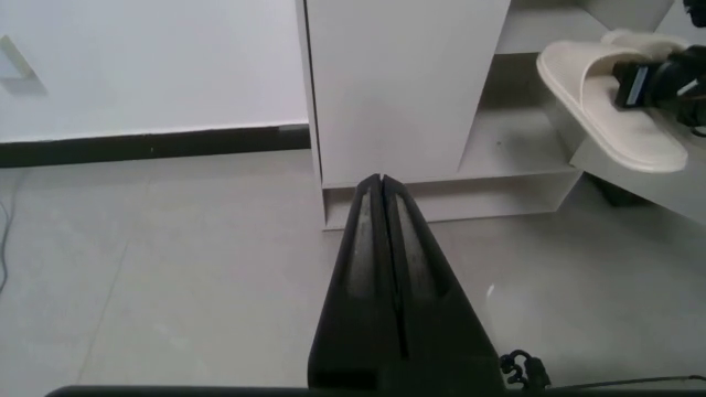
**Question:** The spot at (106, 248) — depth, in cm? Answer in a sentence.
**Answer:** Looking through the camera, the spot at (106, 248) is about 66.5cm away.

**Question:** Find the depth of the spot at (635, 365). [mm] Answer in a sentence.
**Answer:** The z-distance from the camera to the spot at (635, 365) is 554mm.

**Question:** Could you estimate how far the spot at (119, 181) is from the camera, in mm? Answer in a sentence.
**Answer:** The spot at (119, 181) has a depth from the camera of 755mm.

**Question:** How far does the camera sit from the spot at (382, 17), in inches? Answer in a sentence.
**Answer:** Seen from the camera, the spot at (382, 17) lies at a depth of 15.4in.

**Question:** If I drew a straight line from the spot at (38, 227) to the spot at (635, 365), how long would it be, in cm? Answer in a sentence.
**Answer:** The segment joining the spot at (38, 227) and the spot at (635, 365) has a length of 109.0cm.

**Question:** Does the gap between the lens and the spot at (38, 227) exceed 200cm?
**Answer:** no

